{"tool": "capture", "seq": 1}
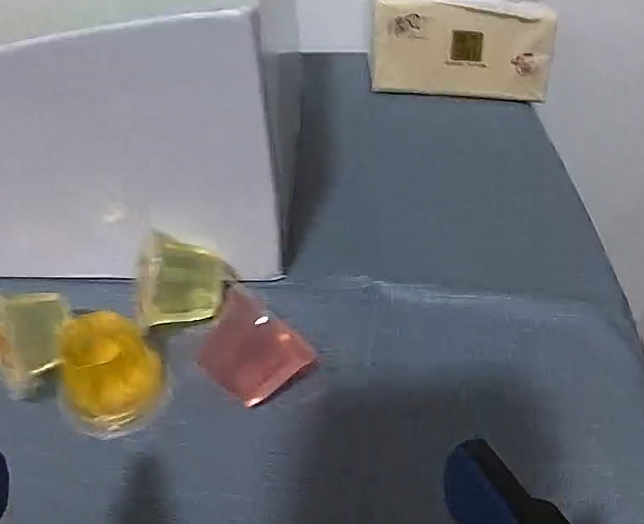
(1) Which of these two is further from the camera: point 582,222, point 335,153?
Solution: Point 335,153.
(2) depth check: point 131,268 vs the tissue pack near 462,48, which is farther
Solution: The tissue pack near 462,48.
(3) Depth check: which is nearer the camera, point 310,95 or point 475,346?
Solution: Point 475,346.
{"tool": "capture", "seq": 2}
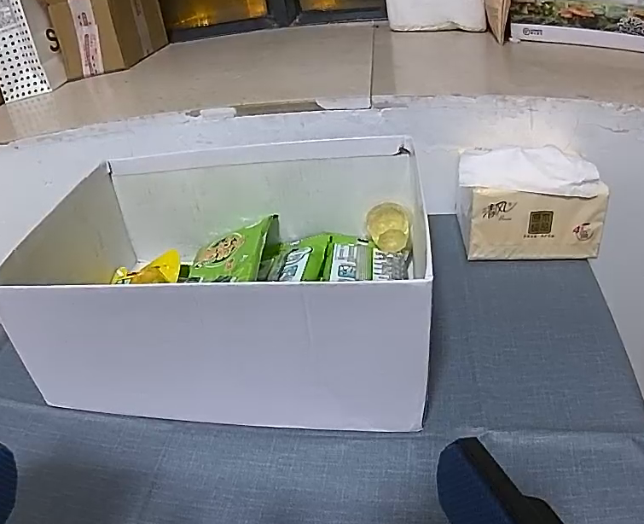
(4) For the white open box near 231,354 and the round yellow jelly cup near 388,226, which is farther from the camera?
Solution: The round yellow jelly cup.
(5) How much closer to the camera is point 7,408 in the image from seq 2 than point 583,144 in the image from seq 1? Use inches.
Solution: 4.6 inches.
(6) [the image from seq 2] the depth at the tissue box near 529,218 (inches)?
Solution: 17.3 inches.
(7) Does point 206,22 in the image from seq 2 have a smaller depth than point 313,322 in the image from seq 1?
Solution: Nope.
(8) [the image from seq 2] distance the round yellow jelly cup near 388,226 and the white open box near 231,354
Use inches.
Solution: 8.3 inches.
